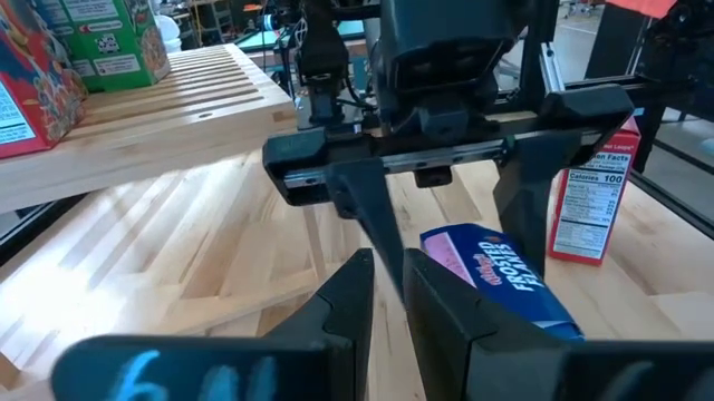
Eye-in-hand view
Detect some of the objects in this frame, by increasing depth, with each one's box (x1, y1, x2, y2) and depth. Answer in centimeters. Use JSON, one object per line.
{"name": "blue cereal box", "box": [421, 224, 583, 340], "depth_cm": 15.1}
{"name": "red cereal box", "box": [0, 0, 86, 158], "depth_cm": 20.7}
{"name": "wooden slatted shelf", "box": [0, 45, 296, 213], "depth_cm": 25.2}
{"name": "green cereal box", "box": [38, 0, 104, 92], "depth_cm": 29.2}
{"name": "green cereal box", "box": [59, 0, 171, 91], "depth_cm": 30.9}

